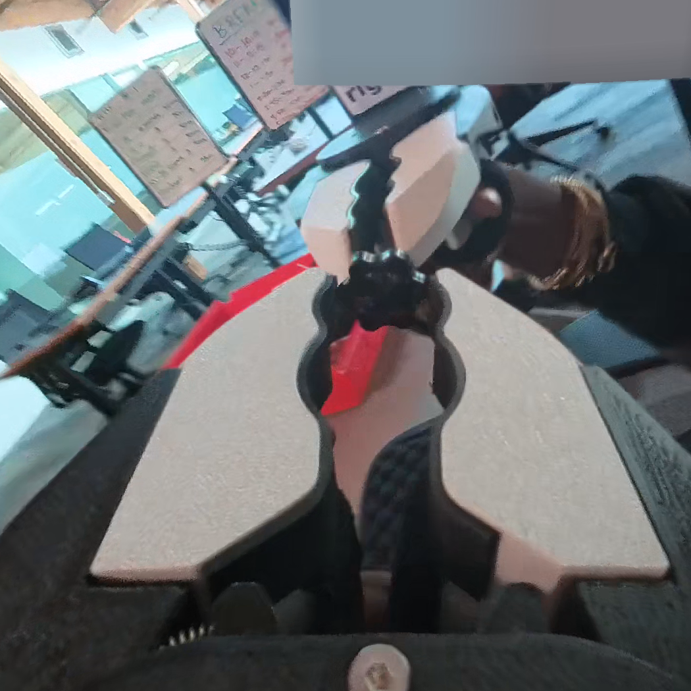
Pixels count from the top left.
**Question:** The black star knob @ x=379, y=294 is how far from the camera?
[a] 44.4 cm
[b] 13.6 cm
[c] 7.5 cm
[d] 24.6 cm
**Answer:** [b] 13.6 cm

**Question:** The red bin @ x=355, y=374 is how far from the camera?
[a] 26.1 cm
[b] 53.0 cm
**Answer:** [b] 53.0 cm

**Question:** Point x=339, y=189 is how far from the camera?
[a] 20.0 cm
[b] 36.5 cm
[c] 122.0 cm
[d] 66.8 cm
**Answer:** [a] 20.0 cm

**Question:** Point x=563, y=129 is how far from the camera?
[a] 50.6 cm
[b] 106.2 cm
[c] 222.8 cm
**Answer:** [c] 222.8 cm

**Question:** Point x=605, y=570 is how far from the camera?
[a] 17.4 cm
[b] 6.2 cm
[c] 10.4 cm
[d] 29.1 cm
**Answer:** [b] 6.2 cm

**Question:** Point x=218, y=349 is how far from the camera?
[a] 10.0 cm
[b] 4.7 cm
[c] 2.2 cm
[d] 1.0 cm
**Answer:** [a] 10.0 cm

